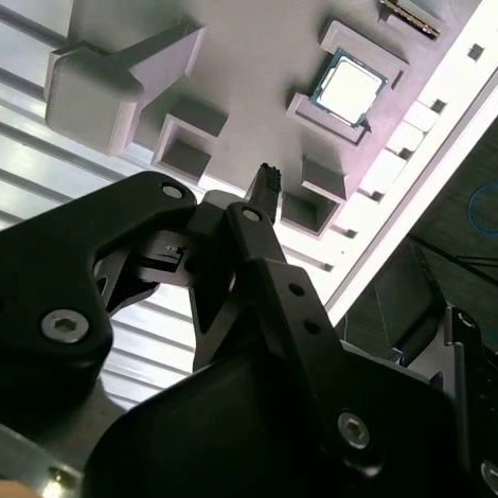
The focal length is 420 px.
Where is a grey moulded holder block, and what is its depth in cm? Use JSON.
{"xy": [193, 126], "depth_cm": 25.7}
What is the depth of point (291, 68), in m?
0.273
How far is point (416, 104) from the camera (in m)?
0.292
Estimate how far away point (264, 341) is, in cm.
8.5
